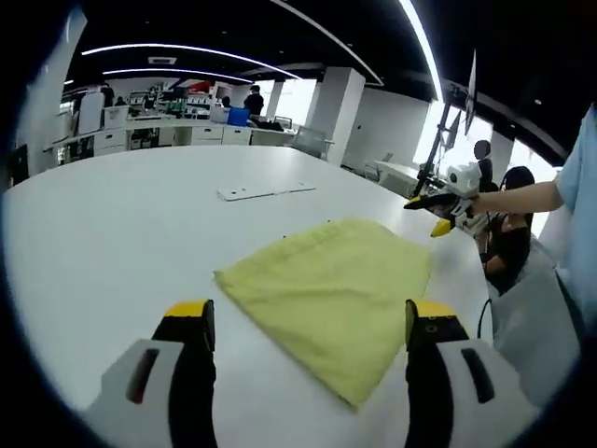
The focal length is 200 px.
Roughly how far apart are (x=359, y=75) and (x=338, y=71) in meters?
0.53

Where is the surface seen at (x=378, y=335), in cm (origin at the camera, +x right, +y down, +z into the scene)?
(7.8, 12.9, 18.0)

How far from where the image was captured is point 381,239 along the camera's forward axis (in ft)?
1.26

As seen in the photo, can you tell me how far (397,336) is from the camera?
18.1 cm

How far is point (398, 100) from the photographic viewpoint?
13.115ft

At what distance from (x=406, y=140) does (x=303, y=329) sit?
16.794 ft

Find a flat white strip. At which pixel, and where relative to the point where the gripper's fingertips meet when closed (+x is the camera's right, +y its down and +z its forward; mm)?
(266, 191), offset (-98, -116, 340)

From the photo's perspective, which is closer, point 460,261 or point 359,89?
point 460,261

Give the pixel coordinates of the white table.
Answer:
[112,243]

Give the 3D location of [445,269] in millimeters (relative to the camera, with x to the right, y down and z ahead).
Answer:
(302, 111, 345)

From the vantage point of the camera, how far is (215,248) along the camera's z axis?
0.809ft

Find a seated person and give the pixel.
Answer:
(507, 233)

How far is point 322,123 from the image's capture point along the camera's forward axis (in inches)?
162.09

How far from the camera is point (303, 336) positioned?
163 millimetres

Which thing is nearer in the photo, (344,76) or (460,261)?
(460,261)

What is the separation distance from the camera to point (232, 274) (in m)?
0.21

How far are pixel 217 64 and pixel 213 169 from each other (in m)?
6.40

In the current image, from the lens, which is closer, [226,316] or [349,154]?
[226,316]

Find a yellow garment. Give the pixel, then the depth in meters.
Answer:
(330, 286), 0.237 meters

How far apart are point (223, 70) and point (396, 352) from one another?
733.0 cm

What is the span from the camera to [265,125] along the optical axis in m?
2.54
